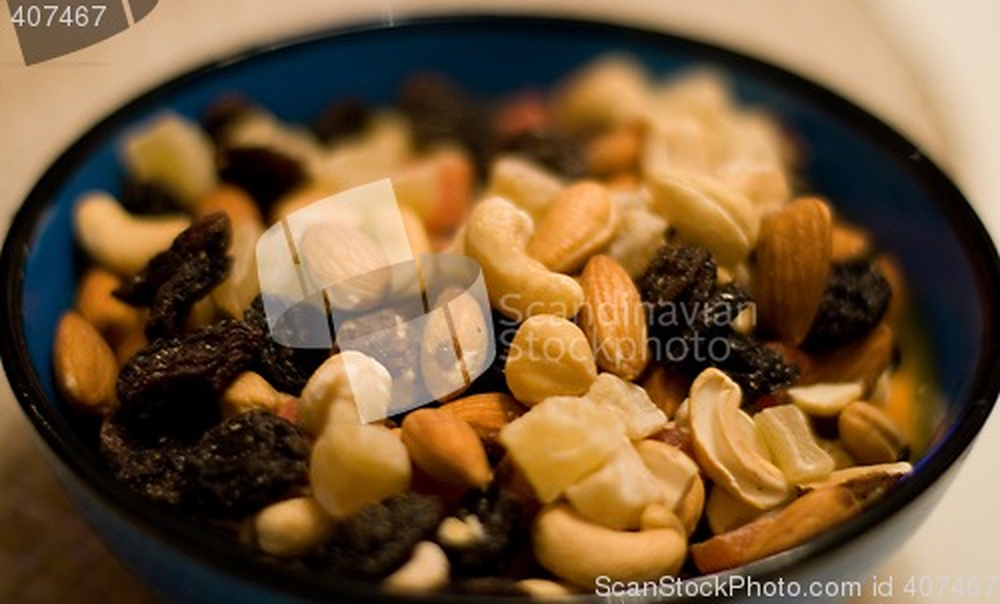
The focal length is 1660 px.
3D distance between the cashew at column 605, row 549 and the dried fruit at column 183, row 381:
3in.
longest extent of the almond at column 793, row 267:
1in.
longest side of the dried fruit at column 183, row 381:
1in.
